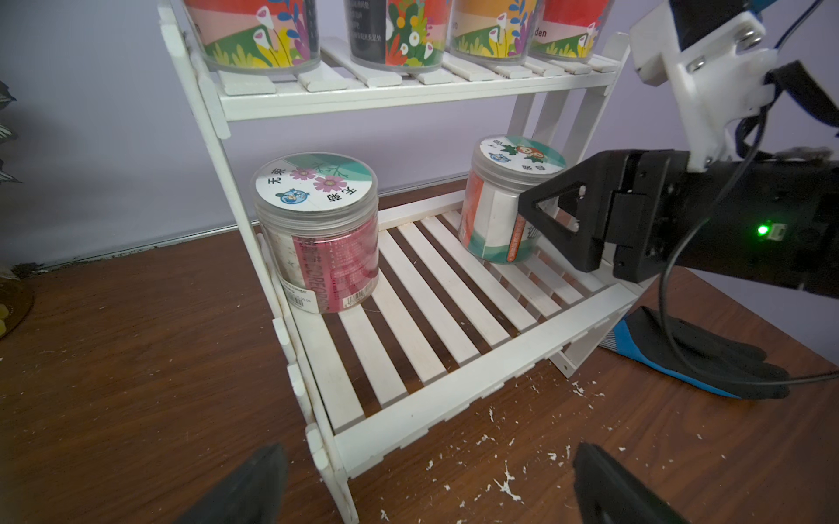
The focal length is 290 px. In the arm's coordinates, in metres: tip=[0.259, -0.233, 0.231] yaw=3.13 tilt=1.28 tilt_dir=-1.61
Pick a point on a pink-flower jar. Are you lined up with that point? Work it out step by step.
Pink-flower jar: pixel (317, 227)
Spot straight below the gripper: below the image
Offset right in the image: about -0.063 m
Offset up in the image: about 0.118 m
Image right, in the arm's axes = (cos(yaw), sin(yaw)) = (cos(3.13), sin(3.13)) = (-1.000, 0.012)
Image up, in the arm's axes = (-sin(yaw), cos(yaw)) = (-0.012, -1.000)
Move = offset right * image right + offset up * image up = -0.063 * (-1.000, 0.012) + 0.118 * (-0.012, -1.000) = (0.062, -0.119) m
New position = tip + move = (0.259, -0.233) + (0.062, -0.119) = (0.321, -0.352) m
Distance to move = sqrt(0.062^2 + (-0.119)^2) = 0.134 m
Lined up (within 0.02 m)? 0.134 >= 0.02, so no
